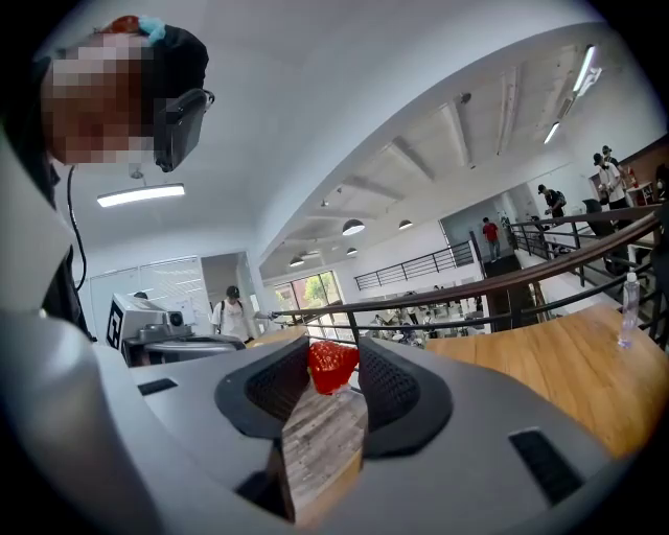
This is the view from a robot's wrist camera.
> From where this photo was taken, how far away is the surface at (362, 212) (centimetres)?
566.2
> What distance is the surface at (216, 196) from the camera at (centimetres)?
249.1
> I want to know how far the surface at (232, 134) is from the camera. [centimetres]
155.3
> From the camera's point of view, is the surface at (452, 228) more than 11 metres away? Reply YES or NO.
NO
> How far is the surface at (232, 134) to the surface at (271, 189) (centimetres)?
97.6
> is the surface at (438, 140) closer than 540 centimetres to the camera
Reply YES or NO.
YES
